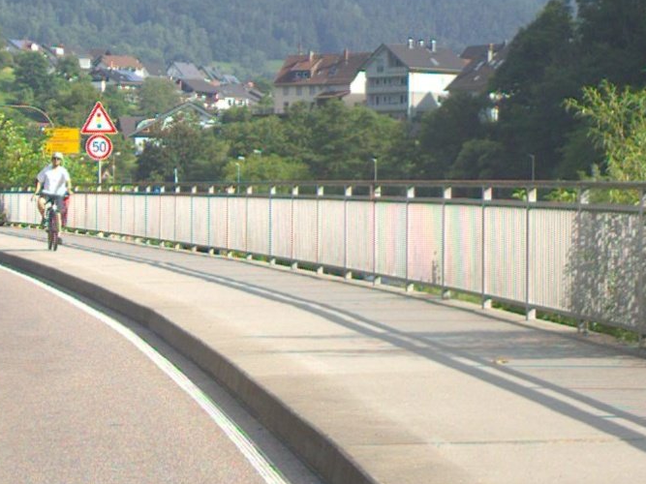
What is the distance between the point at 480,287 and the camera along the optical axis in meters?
33.4

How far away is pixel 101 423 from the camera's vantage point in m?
20.4

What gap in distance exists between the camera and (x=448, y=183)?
35.1 m

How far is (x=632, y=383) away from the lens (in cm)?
2075

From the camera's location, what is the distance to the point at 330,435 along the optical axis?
708 inches

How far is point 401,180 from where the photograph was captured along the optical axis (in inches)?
1512

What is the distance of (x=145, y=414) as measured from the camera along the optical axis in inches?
837

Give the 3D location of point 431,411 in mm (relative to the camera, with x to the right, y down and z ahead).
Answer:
(604, 943, 18668)

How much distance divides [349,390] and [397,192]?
1789cm

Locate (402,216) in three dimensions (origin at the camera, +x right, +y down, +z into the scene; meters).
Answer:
(0.92, -0.30, 38.81)

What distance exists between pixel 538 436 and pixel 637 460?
1.33 meters

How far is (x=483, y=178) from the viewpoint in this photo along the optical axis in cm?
3301

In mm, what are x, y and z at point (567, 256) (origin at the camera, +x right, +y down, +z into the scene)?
(2092, 116, 28722)

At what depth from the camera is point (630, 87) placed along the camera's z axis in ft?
84.5

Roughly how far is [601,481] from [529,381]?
6.51 m
